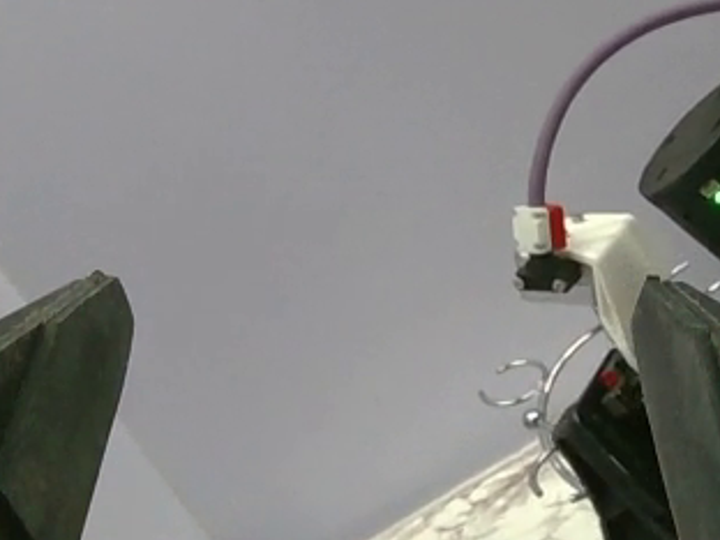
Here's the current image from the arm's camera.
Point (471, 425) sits 93.5 cm from the camera.
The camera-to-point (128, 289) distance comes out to 84.3 cm.
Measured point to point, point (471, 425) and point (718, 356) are 83.6 cm apart.
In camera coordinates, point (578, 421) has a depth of 34.8 cm.
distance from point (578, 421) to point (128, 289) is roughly 57.7 cm
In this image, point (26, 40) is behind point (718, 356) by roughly 64.1 cm.
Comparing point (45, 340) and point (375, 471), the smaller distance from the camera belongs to point (45, 340).
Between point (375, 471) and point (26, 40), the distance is 52.6 cm.
